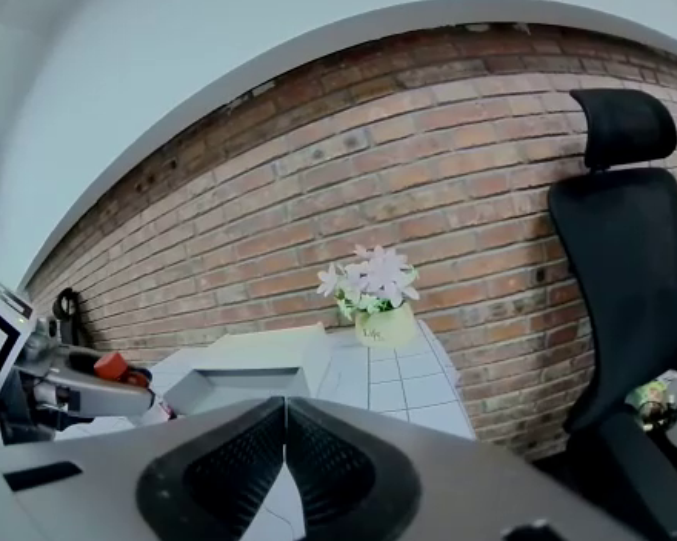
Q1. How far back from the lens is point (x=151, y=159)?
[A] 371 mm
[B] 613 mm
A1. B

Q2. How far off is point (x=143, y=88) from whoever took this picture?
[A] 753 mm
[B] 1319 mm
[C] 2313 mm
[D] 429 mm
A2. D

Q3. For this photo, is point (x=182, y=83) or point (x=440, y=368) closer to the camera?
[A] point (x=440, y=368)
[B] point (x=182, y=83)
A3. A

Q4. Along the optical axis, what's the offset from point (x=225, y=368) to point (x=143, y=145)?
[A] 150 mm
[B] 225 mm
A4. A

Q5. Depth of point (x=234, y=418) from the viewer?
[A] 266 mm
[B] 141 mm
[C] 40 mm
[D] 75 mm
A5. D

